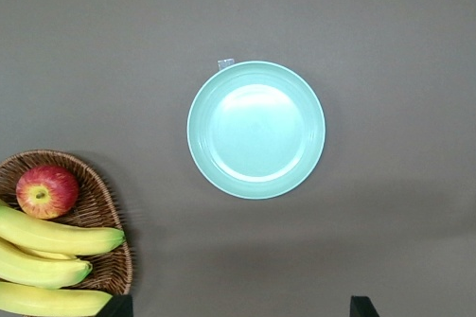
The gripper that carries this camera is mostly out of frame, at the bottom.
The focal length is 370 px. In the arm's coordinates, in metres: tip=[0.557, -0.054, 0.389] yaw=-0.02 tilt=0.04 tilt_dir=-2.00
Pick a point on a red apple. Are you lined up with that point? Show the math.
Red apple: pixel (47, 188)
Spot straight below the gripper: (263, 173)
Offset right in the picture ≈ -0.295 m
Offset up in the picture ≈ -0.007 m
Picture right, in the arm's axes = (cos(yaw), sin(yaw)) = (cos(-0.02), sin(-0.02)) = (1.000, -0.020)
Picture up, in the arm's axes = (-sin(yaw), cos(yaw)) = (0.020, 1.000)
Move = offset right · picture right + offset up · picture up = -0.295 · (1.000, -0.020) + (-0.007) · (0.020, 1.000) = (-0.295, -0.001) m
Target = tip + move = (0.557, -0.054) + (-0.295, -0.001) = (0.262, -0.055) m
Length of the move = √((-0.295)² + (-0.001)²) = 0.295 m
Lined up (within 0.02 m)? 0.295 ≥ 0.02, so no
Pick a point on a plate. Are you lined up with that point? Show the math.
Plate: pixel (255, 120)
Spot straight below the gripper: (263, 173)
Offset right in the picture ≈ -0.010 m
Offset up in the picture ≈ 0.079 m
Picture right, in the arm's axes = (cos(yaw), sin(yaw)) = (cos(-0.02), sin(-0.02)) = (1.000, -0.020)
Picture up, in the arm's axes = (-sin(yaw), cos(yaw)) = (0.020, 1.000)
Move = offset right · picture right + offset up · picture up = -0.010 · (1.000, -0.020) + 0.079 · (0.020, 1.000) = (-0.008, 0.079) m
Target = tip + move = (0.557, -0.054) + (-0.008, 0.079) = (0.549, 0.025) m
Length of the move = √((-0.008)² + 0.079²) = 0.079 m
Lined up (within 0.02 m)? 0.079 ≥ 0.02, so no
